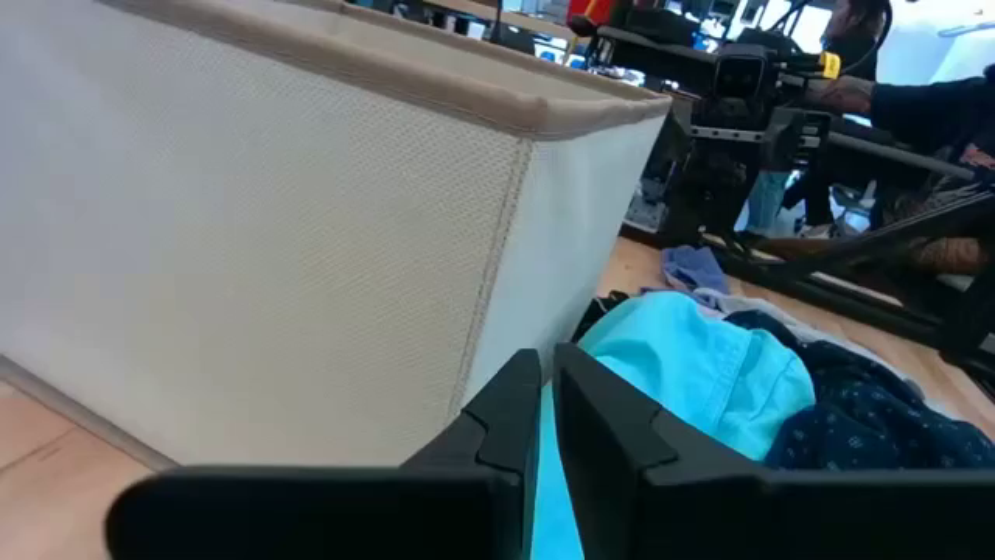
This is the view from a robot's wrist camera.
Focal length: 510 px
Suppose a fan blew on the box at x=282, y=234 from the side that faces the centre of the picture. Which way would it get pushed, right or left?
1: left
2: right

1

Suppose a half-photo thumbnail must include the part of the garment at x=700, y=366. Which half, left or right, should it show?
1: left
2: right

2

